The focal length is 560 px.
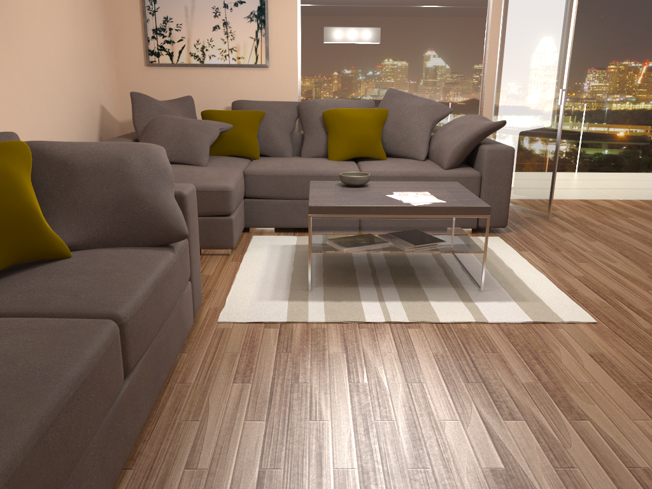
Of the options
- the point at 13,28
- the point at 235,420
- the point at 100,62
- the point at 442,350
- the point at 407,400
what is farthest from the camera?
the point at 100,62

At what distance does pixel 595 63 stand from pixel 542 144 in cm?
482

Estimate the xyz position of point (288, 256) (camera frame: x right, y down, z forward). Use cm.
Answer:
(-28, 9, 424)

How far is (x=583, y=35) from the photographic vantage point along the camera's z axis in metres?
9.21

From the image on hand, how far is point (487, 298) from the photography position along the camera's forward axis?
3.47m

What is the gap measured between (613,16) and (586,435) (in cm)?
888

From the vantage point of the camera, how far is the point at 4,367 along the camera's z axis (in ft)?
4.83

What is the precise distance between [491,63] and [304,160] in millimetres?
2406

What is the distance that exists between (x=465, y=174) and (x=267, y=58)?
2459 mm

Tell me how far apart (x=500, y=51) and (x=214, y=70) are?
299 centimetres

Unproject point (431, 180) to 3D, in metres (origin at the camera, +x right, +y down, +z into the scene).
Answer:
(0.89, -0.54, 4.78)

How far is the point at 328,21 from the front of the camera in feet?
19.1

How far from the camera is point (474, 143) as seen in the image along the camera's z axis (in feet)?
15.9

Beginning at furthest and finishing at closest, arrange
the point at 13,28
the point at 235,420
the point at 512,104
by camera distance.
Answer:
the point at 512,104, the point at 13,28, the point at 235,420

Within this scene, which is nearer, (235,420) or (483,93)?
(235,420)

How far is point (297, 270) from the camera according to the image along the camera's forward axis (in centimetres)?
395

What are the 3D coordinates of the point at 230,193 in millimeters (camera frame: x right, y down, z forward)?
(-704, -372, 4147)

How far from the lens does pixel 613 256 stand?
14.3 feet

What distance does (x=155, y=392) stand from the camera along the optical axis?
7.35ft

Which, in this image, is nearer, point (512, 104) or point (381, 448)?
point (381, 448)

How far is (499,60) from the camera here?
5.90 m

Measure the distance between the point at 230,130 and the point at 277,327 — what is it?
9.28 feet

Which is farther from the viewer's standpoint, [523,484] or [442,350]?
[442,350]
